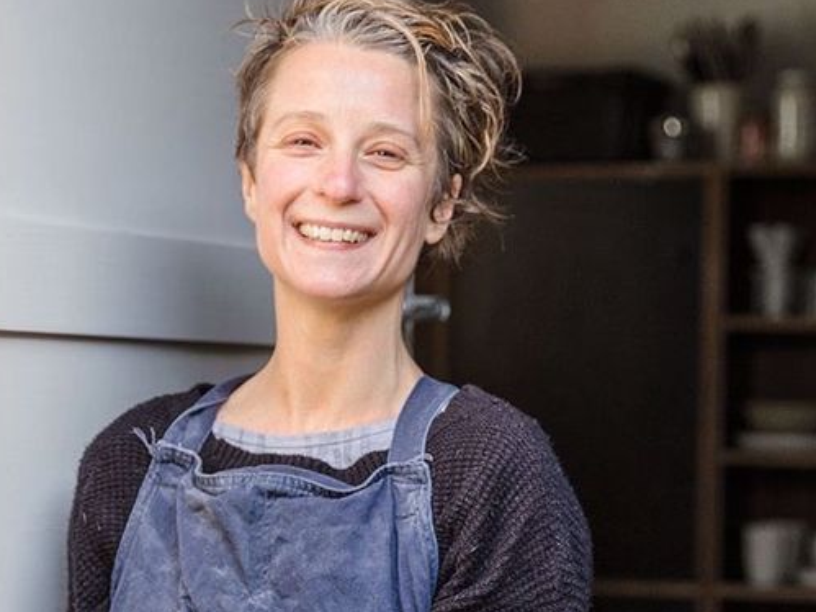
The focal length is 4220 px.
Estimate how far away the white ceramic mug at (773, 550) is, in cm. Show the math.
Endpoints: (772, 520), (772, 589)
Actual span ≈ 11.8 cm
Apparent span = 589 - 520 = 69 px
Depth = focal length · actual span / apparent span = 4220 · 11.8 / 69 = 721.7 cm
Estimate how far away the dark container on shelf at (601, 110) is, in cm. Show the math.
Endpoints: (513, 113), (671, 109)
Actual span ≈ 26.9 cm
Apparent span = √((671 - 513)² + (113 - 109)²) = 158 px
Depth = focal length · actual span / apparent span = 4220 · 26.9 / 158 = 718.5 cm
